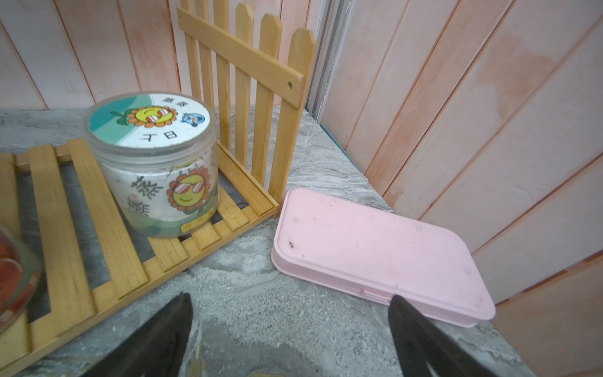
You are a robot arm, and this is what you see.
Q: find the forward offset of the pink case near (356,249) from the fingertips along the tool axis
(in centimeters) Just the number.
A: 9.3
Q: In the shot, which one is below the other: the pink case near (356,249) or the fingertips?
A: the fingertips
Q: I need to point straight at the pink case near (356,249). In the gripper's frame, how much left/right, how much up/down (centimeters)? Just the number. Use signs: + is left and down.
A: -6.3, 5.2
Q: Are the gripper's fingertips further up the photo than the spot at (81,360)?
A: yes
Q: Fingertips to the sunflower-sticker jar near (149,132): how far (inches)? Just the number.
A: 5.2
